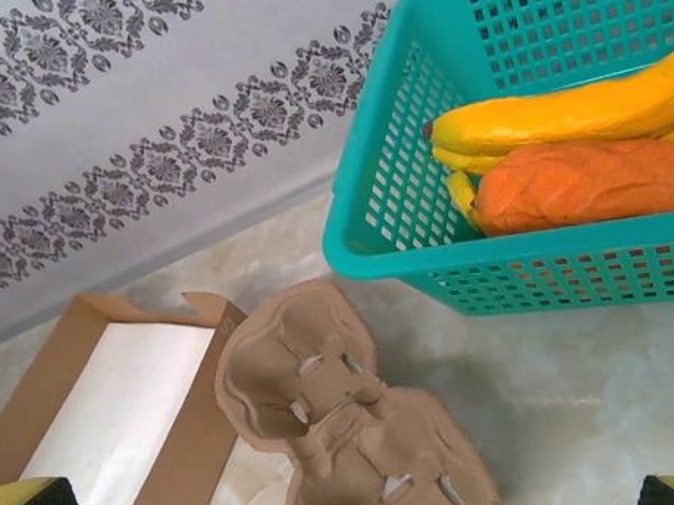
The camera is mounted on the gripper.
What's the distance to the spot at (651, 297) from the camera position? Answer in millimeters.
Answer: 297 millimeters
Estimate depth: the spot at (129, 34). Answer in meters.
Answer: 0.461 meters
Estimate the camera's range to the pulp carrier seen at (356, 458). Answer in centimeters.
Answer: 31.4 centimeters
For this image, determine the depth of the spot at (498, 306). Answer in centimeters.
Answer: 33.0 centimeters
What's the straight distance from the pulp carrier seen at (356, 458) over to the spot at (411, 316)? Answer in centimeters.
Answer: 10.8 centimeters
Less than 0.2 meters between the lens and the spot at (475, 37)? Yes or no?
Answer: No
